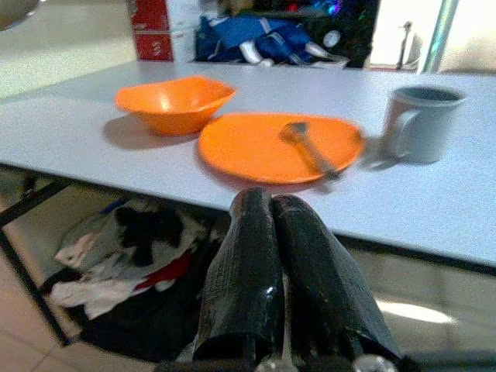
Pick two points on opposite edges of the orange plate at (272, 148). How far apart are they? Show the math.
Physical size ≈ 21.0 cm
Endpoints: (199, 148), (363, 148)
Size in pixels = 363 - 199 = 164 px
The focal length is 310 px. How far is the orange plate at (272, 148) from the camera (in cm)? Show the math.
Distance = focal length × physical size / size in pixels = 310 × 21.0 / 164 = 39.7 cm
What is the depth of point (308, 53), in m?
1.006
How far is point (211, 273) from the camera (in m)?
0.065
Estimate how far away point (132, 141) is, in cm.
46.9
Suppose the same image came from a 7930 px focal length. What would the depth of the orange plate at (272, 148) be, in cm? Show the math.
Distance = focal length × physical size / size in pixels = 7930 × 21.0 / 164 = 1015.4 cm
